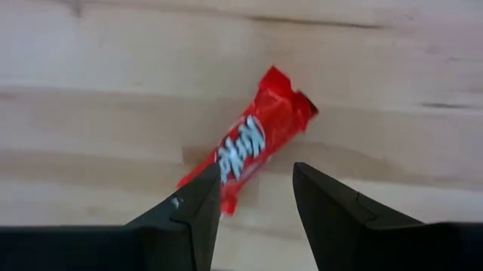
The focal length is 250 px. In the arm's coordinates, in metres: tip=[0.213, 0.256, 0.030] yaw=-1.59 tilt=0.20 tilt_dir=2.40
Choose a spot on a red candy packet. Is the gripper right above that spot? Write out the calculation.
Red candy packet: pixel (249, 147)
Spot straight below the gripper: (266, 147)
Error right in the picture ≈ -0.009 m
Error up in the picture ≈ 0.001 m
Picture right, in the arm's axes = (cos(yaw), sin(yaw)) = (cos(-1.59), sin(-1.59)) = (-0.019, -1.000)
Picture up, in the arm's axes = (-sin(yaw), cos(yaw)) = (1.000, -0.019)
Move = error right × picture right + error up × picture up = -0.009 × (-0.019, -1.000) + 0.001 × (1.000, -0.019) = (0.001, 0.009) m
Goal = tip + move = (0.213, 0.256) + (0.001, 0.009) = (0.214, 0.265) m
Distance to move = √(0.001² + 0.009²) = 0.009 m
Lined up (within 0.02 m)? 0.009 < 0.02, so yes
